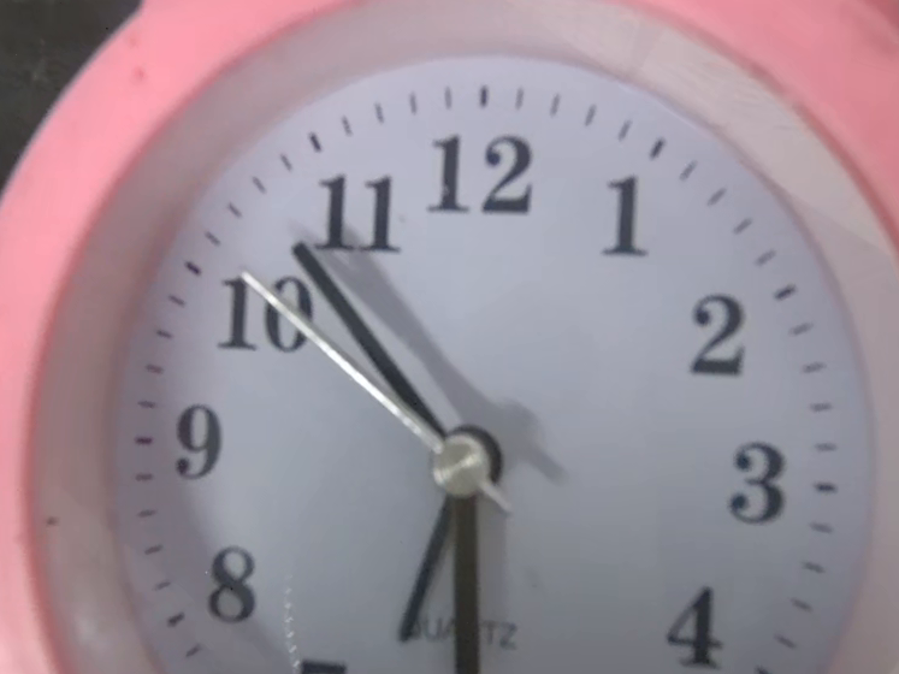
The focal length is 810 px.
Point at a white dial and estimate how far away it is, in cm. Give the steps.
Pixel: (589, 293)
Opposite edges: (118, 472), (871, 457)
Span in pixels = sqrt((871 - 118)^2 + (472 - 457)^2) = 753 px
True span: about 7.6 cm
Depth = focal length * true span / span in pixels = 810 * 7.6 / 753 = 8.2 cm
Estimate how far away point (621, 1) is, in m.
0.073
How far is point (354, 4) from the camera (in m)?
0.076
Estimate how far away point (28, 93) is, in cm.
12.0
